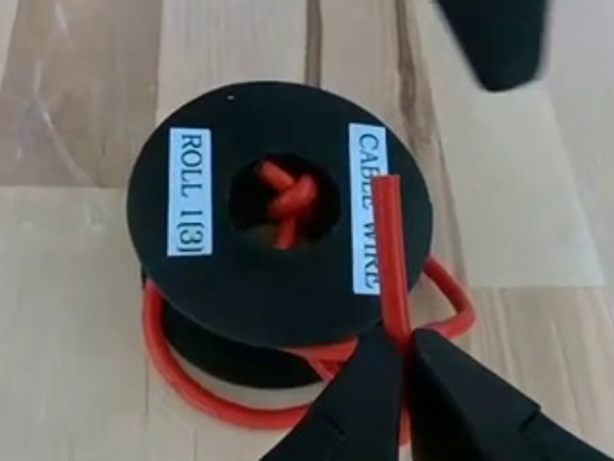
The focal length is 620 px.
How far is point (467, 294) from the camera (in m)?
0.174
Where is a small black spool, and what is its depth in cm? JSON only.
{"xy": [261, 298], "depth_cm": 12.8}
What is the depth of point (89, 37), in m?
0.191
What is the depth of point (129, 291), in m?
0.157
